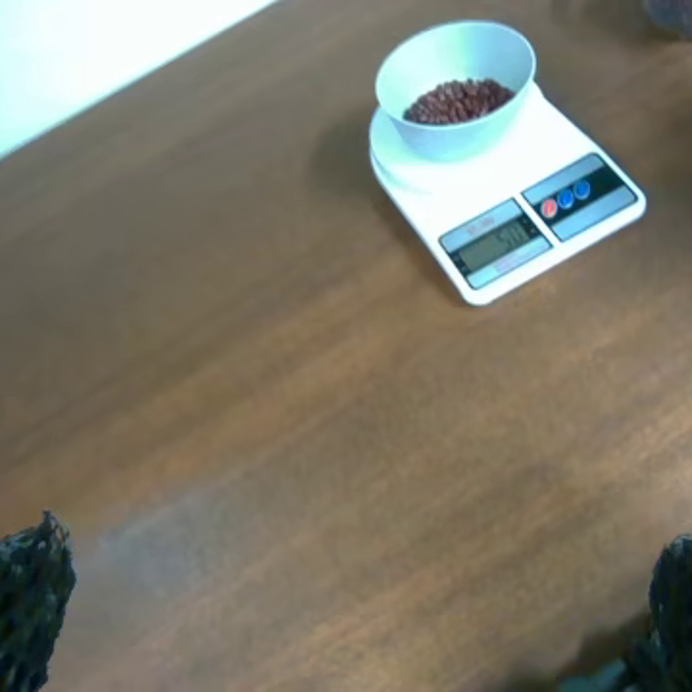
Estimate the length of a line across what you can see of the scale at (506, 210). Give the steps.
Actual size: about 15.5 cm
Edge pixels: (415, 232), (567, 120)
Size in the image = sqrt((567 - 415)^2 + (232 - 120)^2) = 189 px
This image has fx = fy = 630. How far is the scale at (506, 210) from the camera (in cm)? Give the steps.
Depth = focal length * actual size / size in the image = 630 * 15.5 / 189 = 51.7 cm
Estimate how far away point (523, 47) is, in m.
0.463
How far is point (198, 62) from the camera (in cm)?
71.1
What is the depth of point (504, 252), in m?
0.459
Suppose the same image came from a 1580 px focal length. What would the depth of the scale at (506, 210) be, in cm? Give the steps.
Depth = focal length * actual size / size in the image = 1580 * 15.5 / 189 = 129.6 cm
